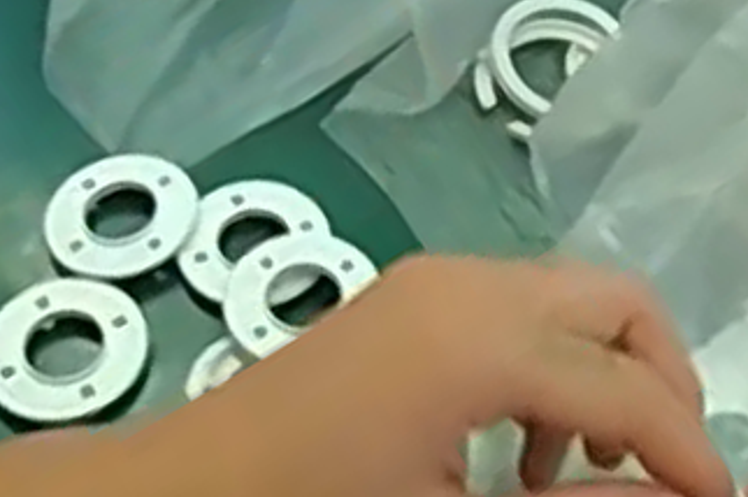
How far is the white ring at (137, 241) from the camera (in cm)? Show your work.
Endpoints: (44, 217), (197, 216)
Real span ≈ 4.6 cm
Apparent span = √((197 − 44)² + (217 − 216)²) = 153 px
Focal length ≈ 1470 px
Distance = focal length × real span / apparent span = 1470 × 4.6 / 153 = 44.2 cm
